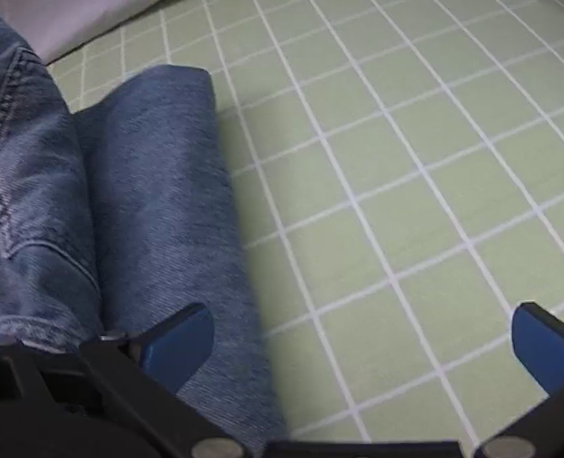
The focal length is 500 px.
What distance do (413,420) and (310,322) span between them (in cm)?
6.1

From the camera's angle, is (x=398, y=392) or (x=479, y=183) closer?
(x=398, y=392)

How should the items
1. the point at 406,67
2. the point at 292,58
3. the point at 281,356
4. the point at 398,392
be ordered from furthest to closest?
the point at 292,58 > the point at 406,67 > the point at 281,356 > the point at 398,392

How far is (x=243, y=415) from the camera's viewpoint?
16.8 cm

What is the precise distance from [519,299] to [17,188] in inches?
8.68

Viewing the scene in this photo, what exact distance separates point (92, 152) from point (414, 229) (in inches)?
6.75

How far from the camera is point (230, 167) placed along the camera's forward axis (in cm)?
26.9

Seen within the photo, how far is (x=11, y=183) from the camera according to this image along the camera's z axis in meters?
0.20

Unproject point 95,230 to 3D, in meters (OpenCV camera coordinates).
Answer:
(-0.092, 0.002, 0.231)

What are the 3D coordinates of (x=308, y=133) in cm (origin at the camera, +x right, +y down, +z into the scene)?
(1.4, -5.2, 26.6)

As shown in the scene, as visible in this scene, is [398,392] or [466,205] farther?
[466,205]

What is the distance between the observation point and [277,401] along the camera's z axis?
183mm

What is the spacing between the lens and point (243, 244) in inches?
9.49

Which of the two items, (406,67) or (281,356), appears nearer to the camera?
(281,356)

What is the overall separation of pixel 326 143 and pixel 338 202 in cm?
3.9

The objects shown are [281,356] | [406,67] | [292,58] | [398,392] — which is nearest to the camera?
[398,392]

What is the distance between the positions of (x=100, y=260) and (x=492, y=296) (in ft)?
0.57

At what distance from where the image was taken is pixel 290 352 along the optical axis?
0.21m

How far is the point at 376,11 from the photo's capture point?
0.31m

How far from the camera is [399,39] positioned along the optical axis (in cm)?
28.6

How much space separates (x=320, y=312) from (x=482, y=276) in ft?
0.23

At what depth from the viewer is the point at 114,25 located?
0.39 m

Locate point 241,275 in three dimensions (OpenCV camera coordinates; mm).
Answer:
(-17, 19, 207)
